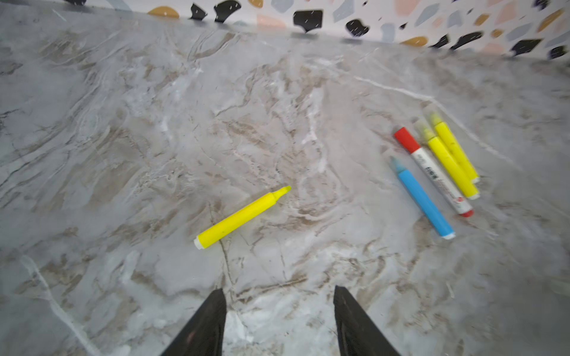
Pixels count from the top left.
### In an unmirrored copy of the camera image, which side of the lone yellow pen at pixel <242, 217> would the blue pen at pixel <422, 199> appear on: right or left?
right

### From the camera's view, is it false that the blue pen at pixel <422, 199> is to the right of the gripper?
no

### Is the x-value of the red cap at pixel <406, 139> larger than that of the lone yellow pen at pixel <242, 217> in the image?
yes

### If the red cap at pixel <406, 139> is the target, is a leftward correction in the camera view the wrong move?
yes

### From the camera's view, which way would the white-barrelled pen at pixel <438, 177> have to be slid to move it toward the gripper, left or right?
left

